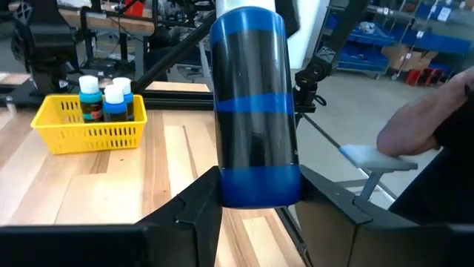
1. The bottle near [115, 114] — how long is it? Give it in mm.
Around 56 mm
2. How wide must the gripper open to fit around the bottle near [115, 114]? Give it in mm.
Around 31 mm
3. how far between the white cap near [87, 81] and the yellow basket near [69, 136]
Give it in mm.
Around 93 mm
